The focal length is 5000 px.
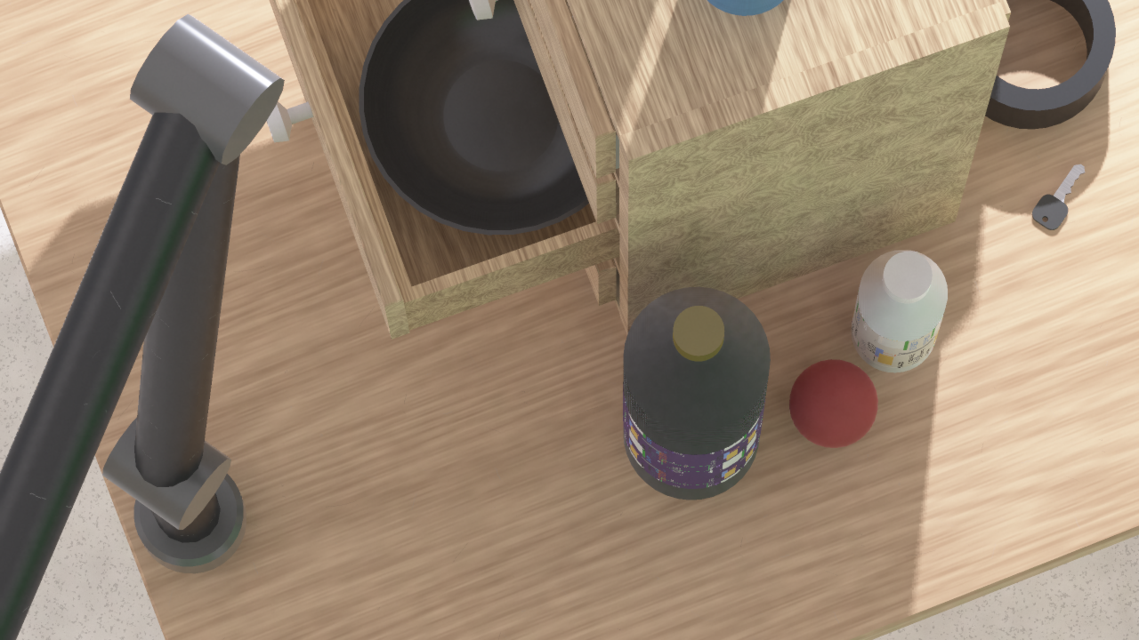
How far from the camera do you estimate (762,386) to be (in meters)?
2.980

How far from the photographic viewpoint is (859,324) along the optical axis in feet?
10.359

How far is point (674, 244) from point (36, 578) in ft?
2.045

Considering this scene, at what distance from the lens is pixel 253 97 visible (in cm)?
248.9

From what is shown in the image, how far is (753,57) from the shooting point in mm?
2782

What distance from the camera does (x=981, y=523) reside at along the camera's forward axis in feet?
10.494

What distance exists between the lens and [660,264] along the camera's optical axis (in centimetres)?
305.3

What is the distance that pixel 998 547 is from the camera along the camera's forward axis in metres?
3.195

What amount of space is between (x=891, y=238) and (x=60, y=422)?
0.861m

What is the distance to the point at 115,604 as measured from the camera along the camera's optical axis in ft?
12.724

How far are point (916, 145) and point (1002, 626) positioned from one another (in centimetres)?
95.2

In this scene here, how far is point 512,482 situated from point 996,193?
1.204 ft

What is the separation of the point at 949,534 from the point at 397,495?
355 millimetres

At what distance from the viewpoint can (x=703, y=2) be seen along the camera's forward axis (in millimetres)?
2790

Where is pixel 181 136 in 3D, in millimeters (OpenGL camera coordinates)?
(-194, 92, -2498)

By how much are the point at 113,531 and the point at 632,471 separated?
0.791 meters

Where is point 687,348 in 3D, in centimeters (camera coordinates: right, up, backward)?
(6.9, -1.6, -290.7)

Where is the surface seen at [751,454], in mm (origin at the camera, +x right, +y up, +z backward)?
(115, -85, -3159)
